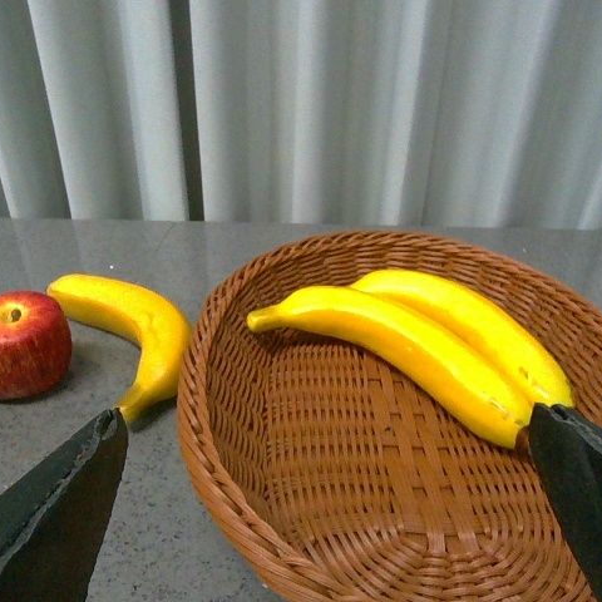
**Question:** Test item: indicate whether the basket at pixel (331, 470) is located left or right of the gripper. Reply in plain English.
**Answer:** It's right for the basket.

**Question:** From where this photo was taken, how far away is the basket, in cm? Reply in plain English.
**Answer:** Roughly 27.7 centimeters.

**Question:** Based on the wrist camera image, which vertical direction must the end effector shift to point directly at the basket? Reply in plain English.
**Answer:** Down in the wrist-cam view.

